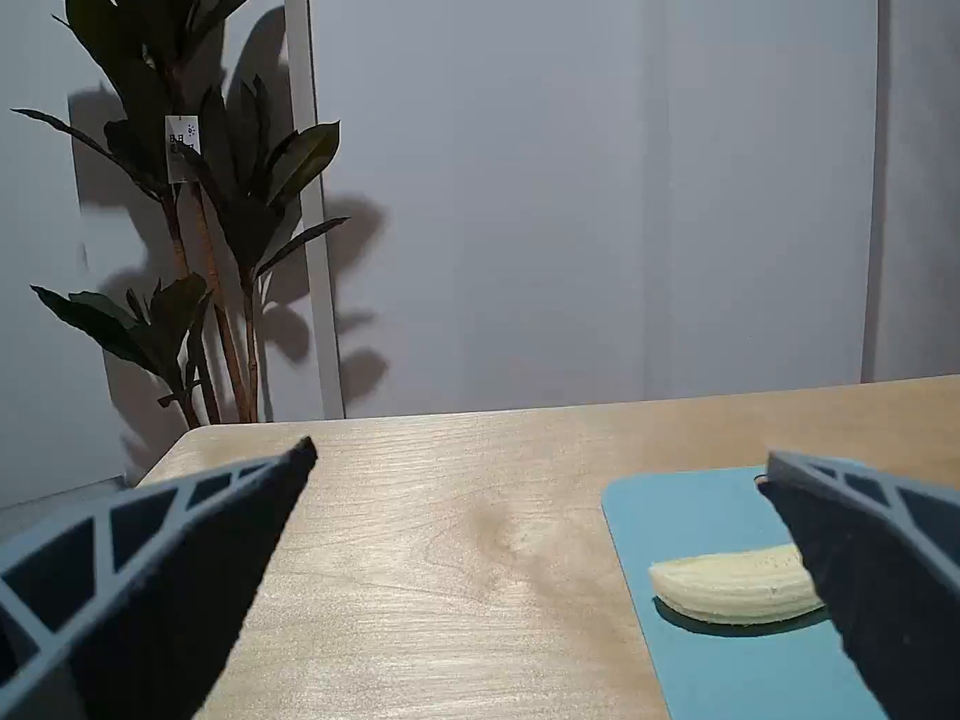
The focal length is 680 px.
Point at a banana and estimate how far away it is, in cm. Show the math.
Pixel: (735, 583)
Opposite edges: (730, 552), (740, 626)
Size in pixels = √((740 − 730)² + (626 − 552)²) = 75 px
Actual size ≈ 3.4 cm
Depth = focal length × actual size / size in pixels = 680 × 3.4 / 75 = 30.8 cm
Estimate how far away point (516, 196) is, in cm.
166.7
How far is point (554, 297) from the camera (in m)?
1.728
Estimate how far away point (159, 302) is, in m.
1.135
